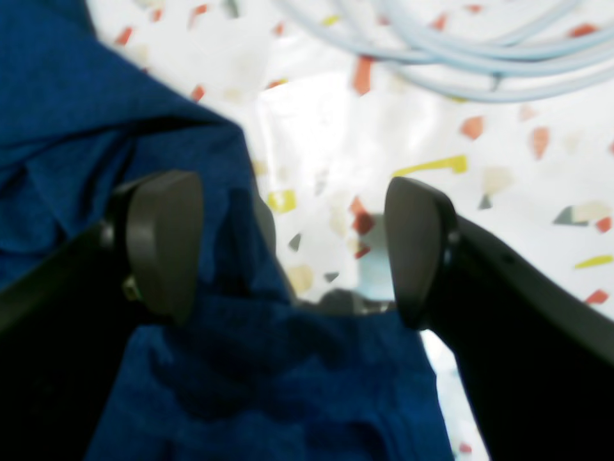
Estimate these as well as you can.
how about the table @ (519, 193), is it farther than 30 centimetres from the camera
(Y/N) N
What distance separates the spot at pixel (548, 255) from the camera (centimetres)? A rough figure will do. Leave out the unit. 14
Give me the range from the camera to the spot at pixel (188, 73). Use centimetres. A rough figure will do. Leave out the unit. 15
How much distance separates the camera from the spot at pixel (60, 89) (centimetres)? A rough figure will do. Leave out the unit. 13
